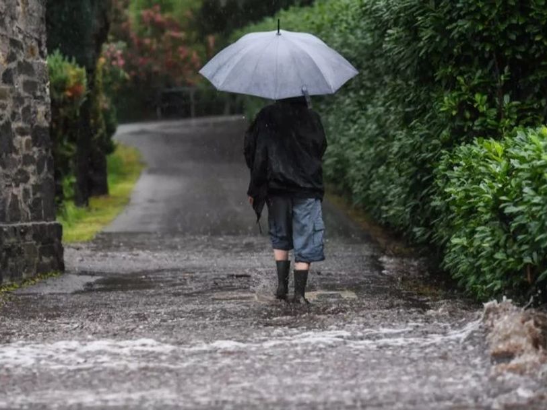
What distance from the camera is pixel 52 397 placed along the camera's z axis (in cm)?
1151

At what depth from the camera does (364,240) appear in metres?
31.3

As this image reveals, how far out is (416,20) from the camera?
2113cm

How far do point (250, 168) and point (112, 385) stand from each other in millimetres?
6768

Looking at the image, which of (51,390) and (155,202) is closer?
(51,390)

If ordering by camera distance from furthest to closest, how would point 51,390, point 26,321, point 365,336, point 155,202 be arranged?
point 155,202
point 26,321
point 365,336
point 51,390

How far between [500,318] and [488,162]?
371 cm

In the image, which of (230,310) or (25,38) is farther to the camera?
(25,38)

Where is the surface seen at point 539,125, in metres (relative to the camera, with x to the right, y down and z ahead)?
(2.23, -0.67, 19.49)

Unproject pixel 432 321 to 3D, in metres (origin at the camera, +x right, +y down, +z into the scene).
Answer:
(1.05, 0.77, 15.42)

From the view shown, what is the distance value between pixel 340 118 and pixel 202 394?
87.3ft

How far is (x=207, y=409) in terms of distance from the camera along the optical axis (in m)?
10.8

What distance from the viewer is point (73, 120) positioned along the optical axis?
124 feet

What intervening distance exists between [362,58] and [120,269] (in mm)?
8685

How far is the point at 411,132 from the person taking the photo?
22.4 metres

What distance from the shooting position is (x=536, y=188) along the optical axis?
1418 cm

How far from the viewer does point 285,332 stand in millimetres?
14914

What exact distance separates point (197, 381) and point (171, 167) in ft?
152

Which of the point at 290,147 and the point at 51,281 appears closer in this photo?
the point at 290,147

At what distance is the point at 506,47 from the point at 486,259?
4364 mm

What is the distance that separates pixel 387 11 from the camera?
2260 cm

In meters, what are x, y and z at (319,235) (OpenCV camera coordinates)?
(0.37, 0.24, 18.47)

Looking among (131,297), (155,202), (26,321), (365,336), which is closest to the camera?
(365,336)
